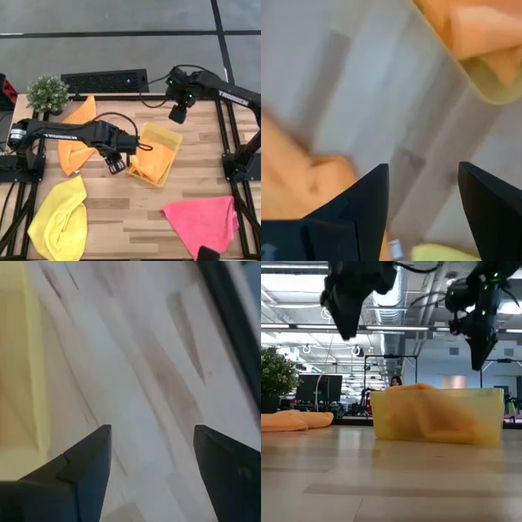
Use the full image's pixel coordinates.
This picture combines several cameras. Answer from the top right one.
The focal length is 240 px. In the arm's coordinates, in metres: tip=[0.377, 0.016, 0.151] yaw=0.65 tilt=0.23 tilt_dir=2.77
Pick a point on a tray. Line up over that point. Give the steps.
Tray: pixel (516, 78)
Going straight down, the gripper lands at: (428, 128)
Gap right in the image ≈ 0.089 m
Gap up in the image ≈ 0.052 m
Image right, in the arm's axes = (cos(yaw), sin(yaw)) = (cos(0.65), sin(0.65)) = (0.796, 0.605)
Image up, in the arm's axes = (-sin(yaw), cos(yaw)) = (-0.605, 0.796)
Move = gap right × image right + gap up × image up = 0.089 × (0.796, 0.605) + 0.052 × (-0.605, 0.796) = (0.039, 0.095) m
New position = tip + move = (0.377, 0.016) + (0.039, 0.095) = (0.416, 0.111) m
Distance to move = √(0.039² + 0.095²) = 0.103 m
Already lined up (within 0.02 m)? 0.103 ≥ 0.02, so no
